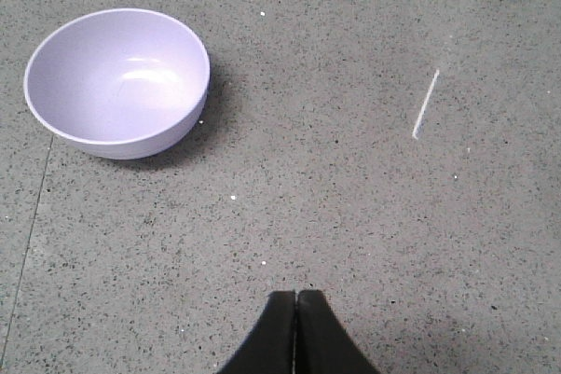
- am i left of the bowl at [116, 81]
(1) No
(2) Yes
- 1
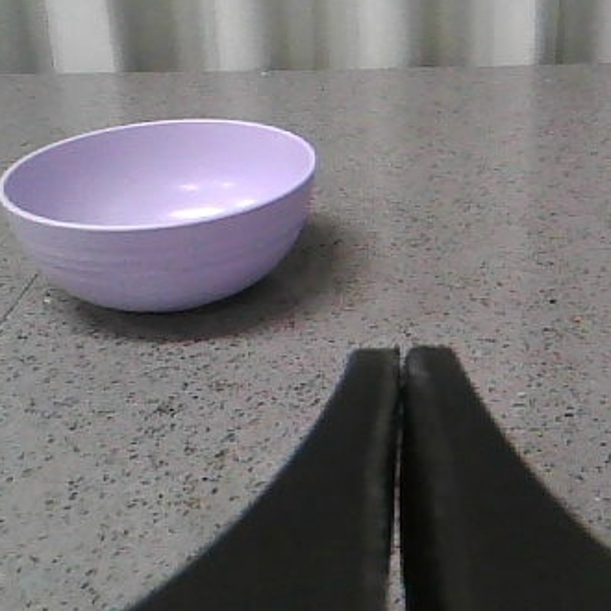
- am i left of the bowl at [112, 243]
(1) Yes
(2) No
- 2
